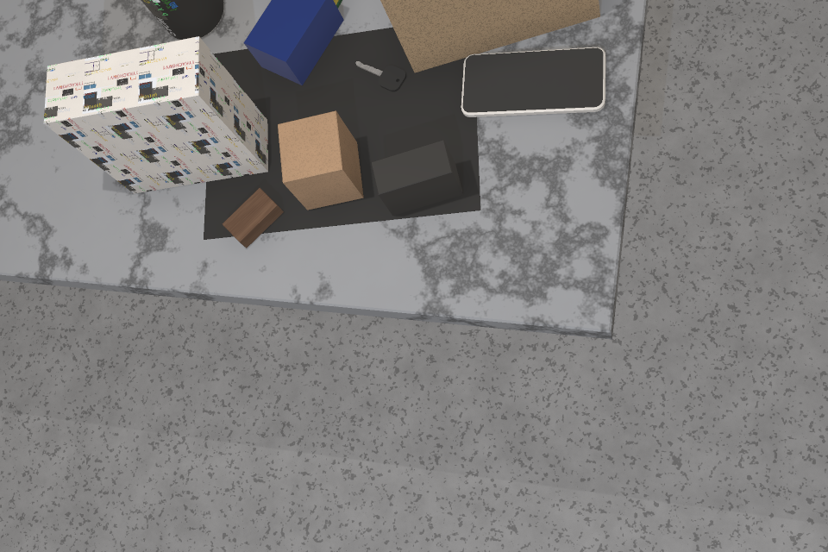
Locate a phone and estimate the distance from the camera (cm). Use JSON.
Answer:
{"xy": [534, 82], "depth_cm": 102.1}

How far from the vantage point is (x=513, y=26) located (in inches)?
40.19

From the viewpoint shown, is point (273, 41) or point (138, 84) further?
point (273, 41)

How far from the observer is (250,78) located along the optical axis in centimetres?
111.2

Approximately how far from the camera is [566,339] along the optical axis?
166.1 cm

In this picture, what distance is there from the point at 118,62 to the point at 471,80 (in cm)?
34.8

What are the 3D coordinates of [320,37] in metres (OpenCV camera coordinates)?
(-0.100, -0.256, 1.081)

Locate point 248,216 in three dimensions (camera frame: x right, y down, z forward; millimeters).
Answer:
(-170, -62, 1036)

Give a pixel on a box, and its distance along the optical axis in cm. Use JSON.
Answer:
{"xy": [320, 160], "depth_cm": 97.5}

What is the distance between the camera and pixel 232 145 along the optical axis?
3.304ft

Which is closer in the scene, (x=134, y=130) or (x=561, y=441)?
(x=134, y=130)

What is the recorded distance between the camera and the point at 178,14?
1093mm

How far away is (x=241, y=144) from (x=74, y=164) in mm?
244

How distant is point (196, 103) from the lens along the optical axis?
923 millimetres

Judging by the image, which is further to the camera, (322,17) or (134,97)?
(322,17)

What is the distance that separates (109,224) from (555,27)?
520 millimetres

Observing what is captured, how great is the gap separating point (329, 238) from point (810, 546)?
3.007 ft

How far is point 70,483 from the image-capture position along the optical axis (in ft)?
5.872

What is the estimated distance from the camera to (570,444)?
1607mm
